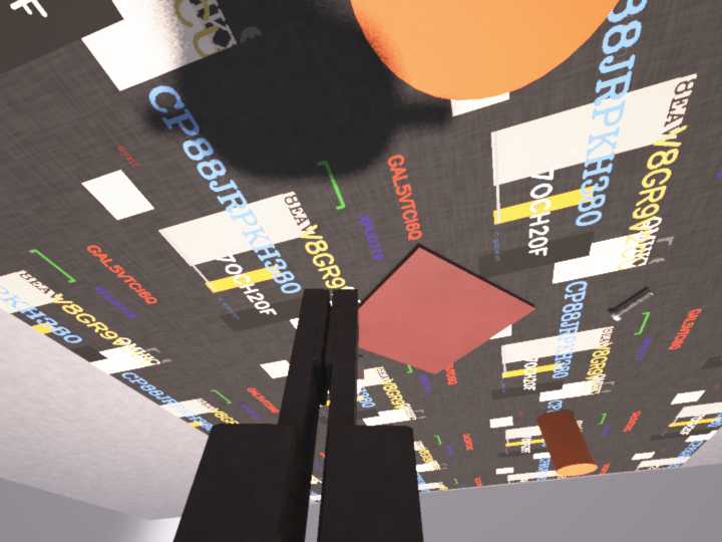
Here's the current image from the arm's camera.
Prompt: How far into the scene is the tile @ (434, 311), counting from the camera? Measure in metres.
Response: Its depth is about 0.231 m.

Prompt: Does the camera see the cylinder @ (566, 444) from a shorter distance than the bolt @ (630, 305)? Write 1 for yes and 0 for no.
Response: 0

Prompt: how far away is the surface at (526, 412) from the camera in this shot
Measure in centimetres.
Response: Roughly 35.1 cm.

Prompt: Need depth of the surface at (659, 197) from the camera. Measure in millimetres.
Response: 176 mm from the camera.

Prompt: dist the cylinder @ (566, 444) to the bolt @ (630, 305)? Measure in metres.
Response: It's about 0.173 m.

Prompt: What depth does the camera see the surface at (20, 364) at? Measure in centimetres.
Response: The camera is 200.6 cm from the surface at (20, 364).

